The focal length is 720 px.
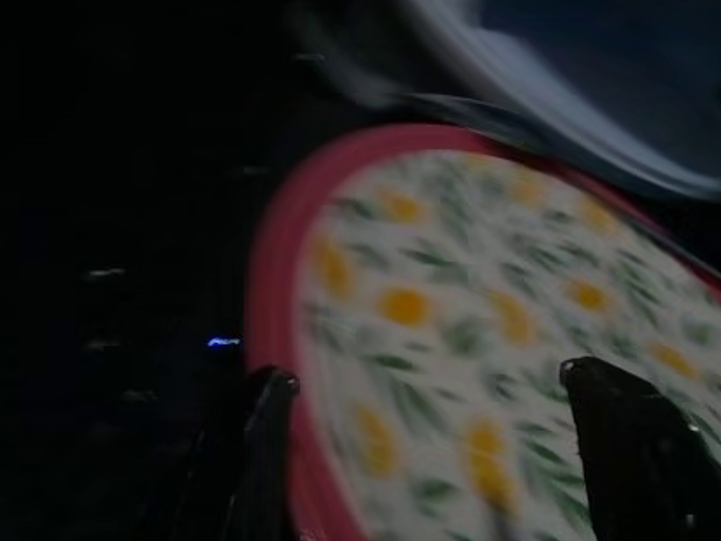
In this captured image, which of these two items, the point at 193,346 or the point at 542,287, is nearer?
the point at 193,346

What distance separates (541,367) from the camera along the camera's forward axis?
20.6cm

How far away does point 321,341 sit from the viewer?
168 millimetres

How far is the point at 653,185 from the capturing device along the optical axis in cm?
33.1

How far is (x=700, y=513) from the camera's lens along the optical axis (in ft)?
0.238

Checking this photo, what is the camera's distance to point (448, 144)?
9.94 inches

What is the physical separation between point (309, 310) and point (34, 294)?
0.213 feet

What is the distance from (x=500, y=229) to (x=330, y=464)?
0.119m

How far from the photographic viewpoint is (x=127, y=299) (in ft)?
0.592

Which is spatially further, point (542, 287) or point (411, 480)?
point (542, 287)

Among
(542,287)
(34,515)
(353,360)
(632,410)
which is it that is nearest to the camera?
(632,410)

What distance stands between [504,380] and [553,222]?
81 mm

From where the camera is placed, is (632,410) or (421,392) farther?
(421,392)

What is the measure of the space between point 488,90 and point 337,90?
7.1 centimetres

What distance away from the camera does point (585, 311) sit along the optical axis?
232 mm

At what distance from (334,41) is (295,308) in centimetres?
19.7

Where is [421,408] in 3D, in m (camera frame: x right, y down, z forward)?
(0.015, 0.033, 0.172)

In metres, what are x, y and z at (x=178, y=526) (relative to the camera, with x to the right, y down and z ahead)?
(-0.018, 0.026, 0.072)

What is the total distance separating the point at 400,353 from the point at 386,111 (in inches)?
6.14

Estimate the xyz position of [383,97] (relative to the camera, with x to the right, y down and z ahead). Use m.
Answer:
(0.010, -0.075, 0.317)

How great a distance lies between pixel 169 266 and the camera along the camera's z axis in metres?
0.194

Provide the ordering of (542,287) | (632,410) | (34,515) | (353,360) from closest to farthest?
(632,410) → (34,515) → (353,360) → (542,287)

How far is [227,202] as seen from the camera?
8.75 inches
